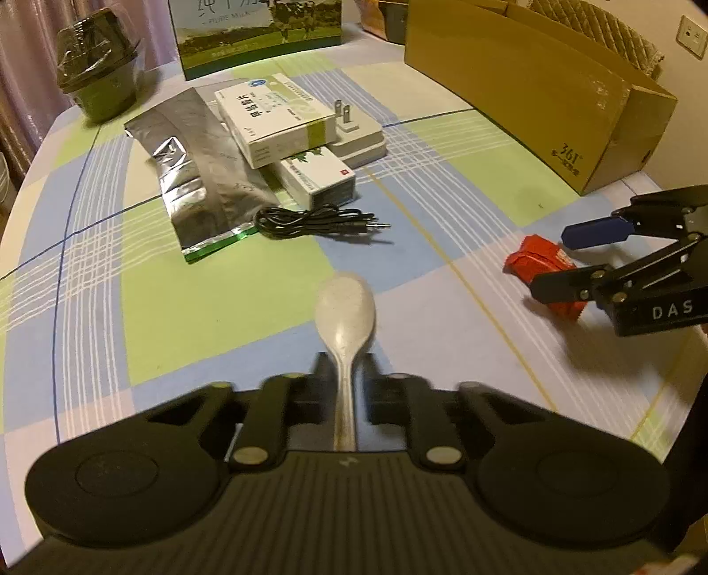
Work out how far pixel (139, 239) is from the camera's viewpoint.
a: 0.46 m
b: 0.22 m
b
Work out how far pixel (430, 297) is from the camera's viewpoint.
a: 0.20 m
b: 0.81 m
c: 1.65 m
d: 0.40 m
a
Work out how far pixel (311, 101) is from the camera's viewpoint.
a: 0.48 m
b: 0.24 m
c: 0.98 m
b
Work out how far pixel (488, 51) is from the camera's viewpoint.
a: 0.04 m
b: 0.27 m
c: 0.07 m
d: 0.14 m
b
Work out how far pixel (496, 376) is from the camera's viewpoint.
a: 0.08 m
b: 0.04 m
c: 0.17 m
c
